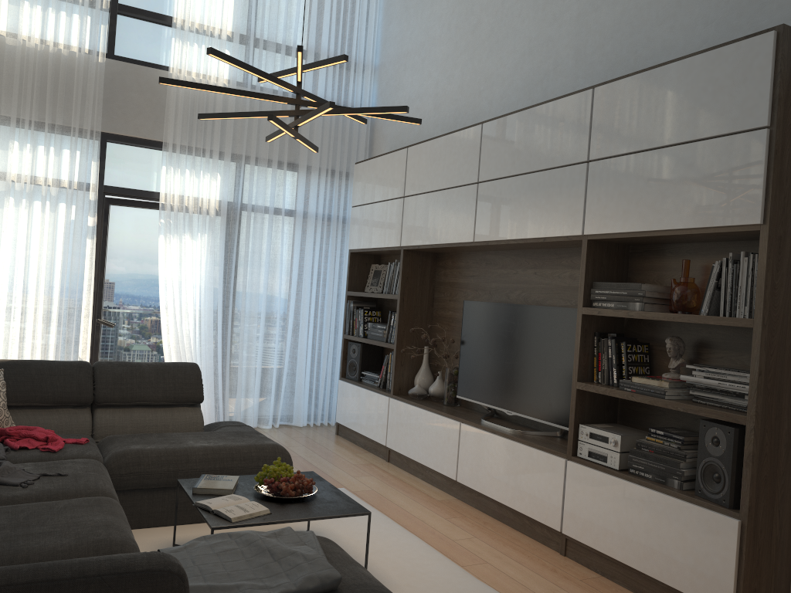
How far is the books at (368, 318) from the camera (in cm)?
605.0
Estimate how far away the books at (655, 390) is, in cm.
330.2
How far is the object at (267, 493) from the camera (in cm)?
319.4
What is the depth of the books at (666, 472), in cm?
323.9
